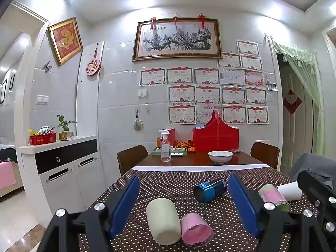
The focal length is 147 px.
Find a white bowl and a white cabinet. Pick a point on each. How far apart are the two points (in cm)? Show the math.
White bowl: at (220, 156), depth: about 90.4 cm
White cabinet: at (63, 168), depth: about 91.2 cm
Gap across the image: about 125.2 cm
Depth gap = 91.2 - 90.4 = 0.8 cm
Straight-line distance = sqrt(gap across the image^2 + depth gap^2) = sqrt(125.2^2 + 0.8^2) = 125.2 cm
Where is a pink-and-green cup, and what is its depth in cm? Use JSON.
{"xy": [275, 197], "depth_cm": 32.7}
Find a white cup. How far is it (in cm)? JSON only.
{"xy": [290, 191], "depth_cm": 36.7}
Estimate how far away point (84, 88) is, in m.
1.420
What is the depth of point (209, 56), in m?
1.378
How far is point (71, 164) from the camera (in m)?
1.017
